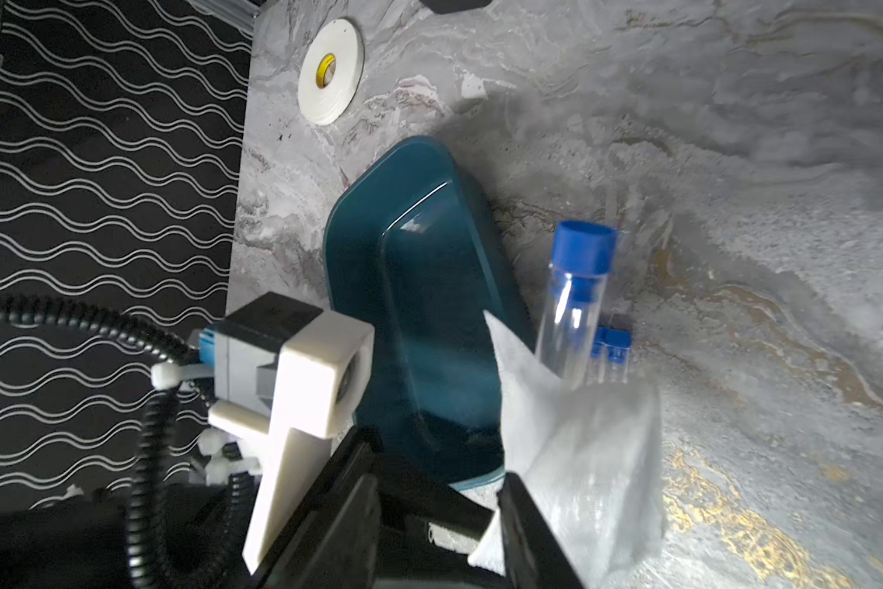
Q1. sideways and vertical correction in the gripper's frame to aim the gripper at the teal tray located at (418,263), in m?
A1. Left: 0.026 meters, then down: 0.073 meters.

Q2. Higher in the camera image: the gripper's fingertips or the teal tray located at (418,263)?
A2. The teal tray located at (418,263).

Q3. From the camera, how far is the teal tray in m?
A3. 0.382 meters.

